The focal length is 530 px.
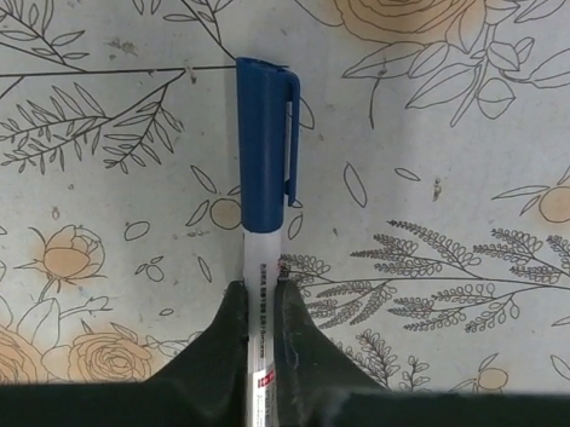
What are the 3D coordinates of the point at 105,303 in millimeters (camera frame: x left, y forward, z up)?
(53, 152, -26)

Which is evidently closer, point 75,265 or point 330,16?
point 330,16

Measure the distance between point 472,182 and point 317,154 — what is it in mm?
41

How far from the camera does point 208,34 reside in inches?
4.83

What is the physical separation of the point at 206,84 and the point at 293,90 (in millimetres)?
21

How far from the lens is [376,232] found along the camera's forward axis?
0.472ft

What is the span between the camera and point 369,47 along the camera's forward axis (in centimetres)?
12.4

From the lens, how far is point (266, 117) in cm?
12.4

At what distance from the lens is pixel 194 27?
122 mm

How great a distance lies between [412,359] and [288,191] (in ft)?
0.222

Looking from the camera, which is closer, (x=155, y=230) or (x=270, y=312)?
(x=270, y=312)

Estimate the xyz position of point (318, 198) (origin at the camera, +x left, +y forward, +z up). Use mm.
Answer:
(-9, 140, 4)

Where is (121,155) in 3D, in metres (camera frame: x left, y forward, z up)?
(0.042, 0.134, 0.015)

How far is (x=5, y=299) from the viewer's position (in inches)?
5.95

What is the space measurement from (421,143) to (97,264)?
94 millimetres

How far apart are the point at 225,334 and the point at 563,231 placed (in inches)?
3.91

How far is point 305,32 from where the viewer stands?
12.3 cm

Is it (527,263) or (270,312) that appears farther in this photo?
(527,263)

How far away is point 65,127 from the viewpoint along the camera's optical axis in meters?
0.131

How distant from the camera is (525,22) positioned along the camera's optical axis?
123 mm

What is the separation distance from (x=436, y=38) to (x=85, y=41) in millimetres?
82
